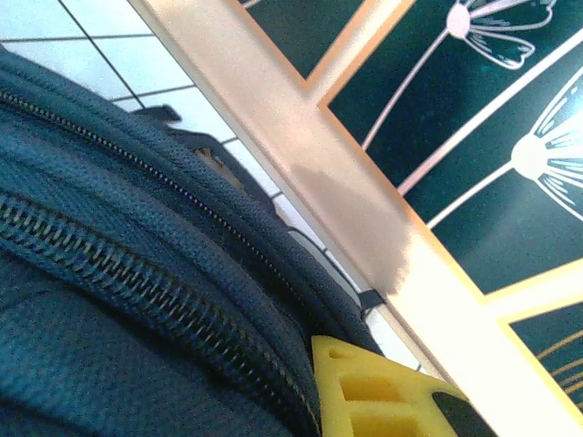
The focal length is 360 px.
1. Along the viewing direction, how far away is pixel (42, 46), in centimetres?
roughly 40.9 centimetres
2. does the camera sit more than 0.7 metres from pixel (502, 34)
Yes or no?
no
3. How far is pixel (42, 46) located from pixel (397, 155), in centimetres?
roughly 43.2 centimetres
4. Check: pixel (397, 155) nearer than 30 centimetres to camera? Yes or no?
no
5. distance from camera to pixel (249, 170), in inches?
roughly 19.2 inches
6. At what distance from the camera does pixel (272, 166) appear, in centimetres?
roughly 52.6 centimetres
